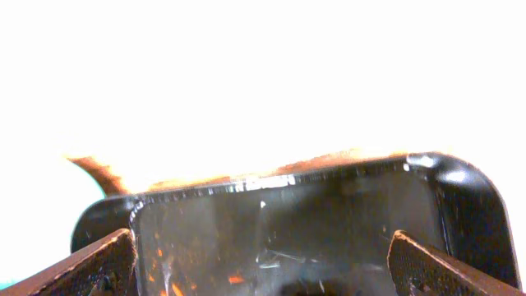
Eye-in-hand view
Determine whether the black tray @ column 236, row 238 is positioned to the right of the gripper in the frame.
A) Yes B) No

B

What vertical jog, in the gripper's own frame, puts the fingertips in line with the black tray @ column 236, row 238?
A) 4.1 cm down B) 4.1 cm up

A

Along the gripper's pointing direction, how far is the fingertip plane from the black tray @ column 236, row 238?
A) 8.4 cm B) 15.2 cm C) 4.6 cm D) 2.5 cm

C

